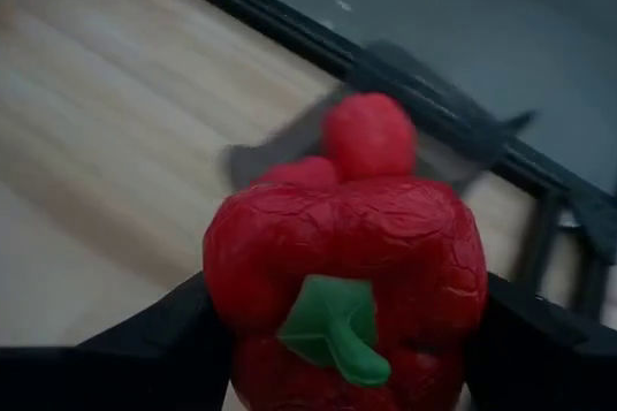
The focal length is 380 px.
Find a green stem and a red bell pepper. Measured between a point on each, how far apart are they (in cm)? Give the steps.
Green stem: at (333, 325), depth ~ 6.9 cm
Red bell pepper: at (347, 283), depth ~ 7.1 cm
Offset across the image ~ 0.8 cm
Depth offset = 7.1 - 6.9 = 0.2 cm
Total distance = sqrt(offset across the image**2 + depth offset**2) = sqrt(0.8**2 + 0.2**2) = 0.8 cm
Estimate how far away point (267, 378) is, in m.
0.076
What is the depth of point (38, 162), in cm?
29.8
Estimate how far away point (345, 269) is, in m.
0.070
